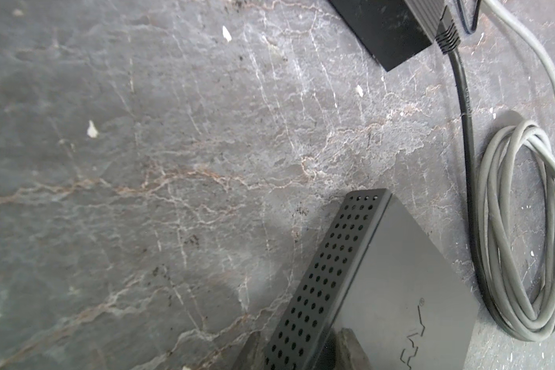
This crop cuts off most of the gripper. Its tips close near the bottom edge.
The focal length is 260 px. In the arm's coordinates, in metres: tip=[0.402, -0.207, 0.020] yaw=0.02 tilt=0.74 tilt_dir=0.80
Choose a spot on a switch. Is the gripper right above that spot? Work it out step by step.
Switch: pixel (394, 286)
Going straight down, the gripper lands at: (298, 351)
Error right in the picture ≈ 0.043 m
Error up in the picture ≈ 0.016 m
Picture right, in the arm's axes = (cos(yaw), sin(yaw)) = (cos(0.02), sin(0.02)) = (1.000, 0.020)
Picture up, in the arm's axes = (-sin(yaw), cos(yaw)) = (-0.020, 1.000)
Move = error right · picture right + error up · picture up = 0.043 · (1.000, 0.020) + 0.016 · (-0.020, 1.000) = (0.043, 0.017) m
Target = tip + move = (0.402, -0.207) + (0.043, 0.017) = (0.445, -0.190) m
Length of the move = √(0.043² + 0.017²) = 0.046 m
Lined up (within 0.02 m)? 0.046 ≥ 0.02, so no
